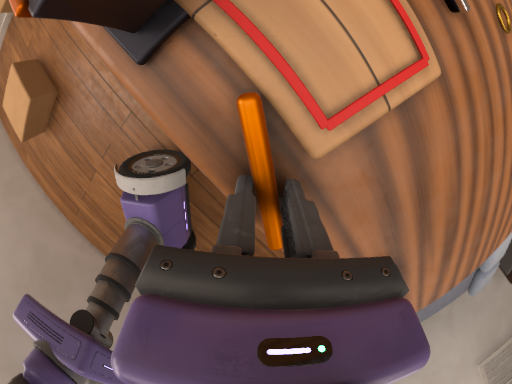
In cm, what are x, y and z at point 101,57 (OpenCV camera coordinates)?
(-12.8, -11.2, 10.4)

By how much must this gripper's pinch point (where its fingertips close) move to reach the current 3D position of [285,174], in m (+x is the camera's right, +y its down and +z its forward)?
(0.014, -0.014, 0.001)

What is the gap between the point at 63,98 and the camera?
29.66 inches

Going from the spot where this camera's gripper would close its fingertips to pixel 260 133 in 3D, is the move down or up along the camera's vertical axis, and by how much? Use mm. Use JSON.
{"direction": "up", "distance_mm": 37}

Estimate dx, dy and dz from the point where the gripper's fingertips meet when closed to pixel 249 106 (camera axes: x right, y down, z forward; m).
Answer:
(-0.013, -0.052, -0.042)

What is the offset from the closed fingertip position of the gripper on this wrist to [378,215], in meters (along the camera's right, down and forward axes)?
(0.113, 0.022, 0.019)

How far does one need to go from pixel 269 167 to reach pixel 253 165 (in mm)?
11

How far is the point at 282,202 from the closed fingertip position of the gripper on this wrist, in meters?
0.014

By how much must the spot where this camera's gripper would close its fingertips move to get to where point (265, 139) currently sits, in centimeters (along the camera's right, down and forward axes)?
(-0.3, -3.4, -3.0)

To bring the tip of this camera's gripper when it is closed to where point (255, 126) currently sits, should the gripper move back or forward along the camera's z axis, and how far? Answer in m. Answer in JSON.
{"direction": "back", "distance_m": 0.036}

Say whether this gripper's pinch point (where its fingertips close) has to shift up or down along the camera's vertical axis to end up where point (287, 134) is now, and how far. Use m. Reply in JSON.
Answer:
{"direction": "up", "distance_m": 0.042}

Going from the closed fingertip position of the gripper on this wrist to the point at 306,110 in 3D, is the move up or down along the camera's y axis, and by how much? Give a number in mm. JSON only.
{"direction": "up", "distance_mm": 52}

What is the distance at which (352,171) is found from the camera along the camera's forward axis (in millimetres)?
150

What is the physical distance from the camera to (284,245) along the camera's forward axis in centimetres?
11.9

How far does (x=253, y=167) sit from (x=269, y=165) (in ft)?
0.035

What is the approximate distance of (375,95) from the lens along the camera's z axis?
0.335ft

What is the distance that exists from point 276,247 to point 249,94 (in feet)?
0.397

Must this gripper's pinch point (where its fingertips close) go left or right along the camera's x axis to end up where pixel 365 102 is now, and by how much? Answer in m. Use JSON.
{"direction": "right", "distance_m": 0.061}

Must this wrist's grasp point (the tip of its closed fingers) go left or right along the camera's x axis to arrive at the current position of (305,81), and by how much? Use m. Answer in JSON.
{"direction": "right", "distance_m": 0.021}

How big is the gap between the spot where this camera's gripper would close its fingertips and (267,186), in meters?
0.017
